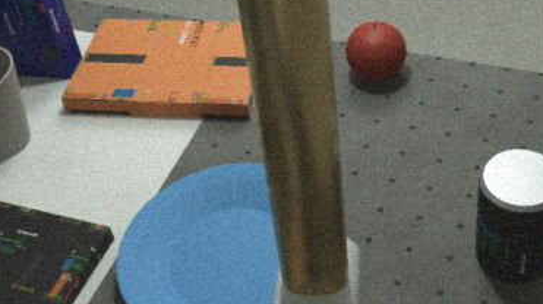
Between the can near (518, 215) and the book near (163, 70), which is nearer the lens?
A. the can B. the book
A
Which of the point at (229, 157) or the point at (138, 3) is the shorter distance from the camera?
A. the point at (229, 157) B. the point at (138, 3)
A
Of the point at (281, 209) and the point at (123, 252), which is a longer way from the camera?
A. the point at (123, 252) B. the point at (281, 209)
A
At what distance from the camera does the point at (117, 21) appear?
A. 15 cm B. 58 cm C. 114 cm D. 30 cm
C
